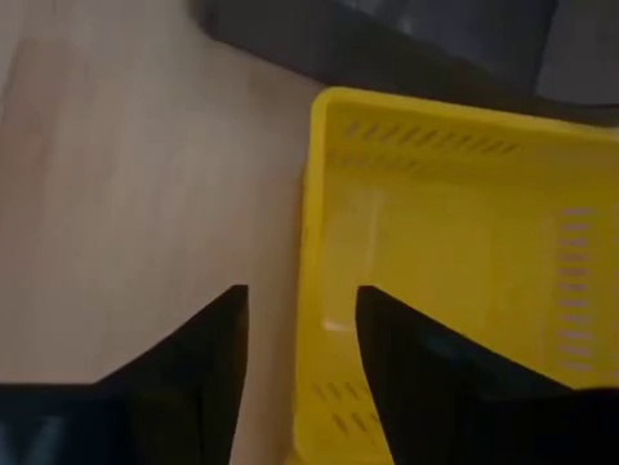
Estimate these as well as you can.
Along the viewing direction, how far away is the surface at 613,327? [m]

About 0.220 m

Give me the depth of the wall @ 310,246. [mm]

About 132 mm

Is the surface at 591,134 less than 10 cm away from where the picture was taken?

No

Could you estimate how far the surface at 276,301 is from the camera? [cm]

About 18.1 cm

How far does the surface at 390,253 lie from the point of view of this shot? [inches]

About 7.8 in

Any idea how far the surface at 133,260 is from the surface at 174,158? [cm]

About 4.7 cm

